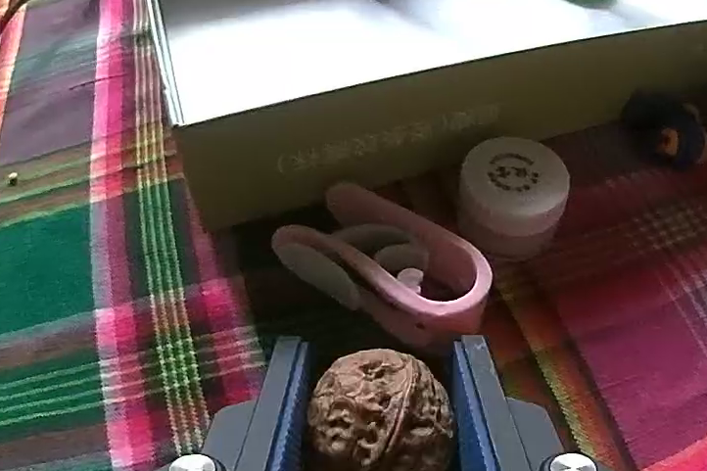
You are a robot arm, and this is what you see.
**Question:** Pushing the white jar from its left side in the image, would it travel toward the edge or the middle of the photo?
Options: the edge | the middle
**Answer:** the edge

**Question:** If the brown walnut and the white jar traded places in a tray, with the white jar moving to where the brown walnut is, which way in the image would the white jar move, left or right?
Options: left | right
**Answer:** left

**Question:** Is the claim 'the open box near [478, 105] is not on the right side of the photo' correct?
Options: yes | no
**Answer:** no

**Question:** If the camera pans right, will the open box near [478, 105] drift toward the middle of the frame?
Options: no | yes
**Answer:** yes

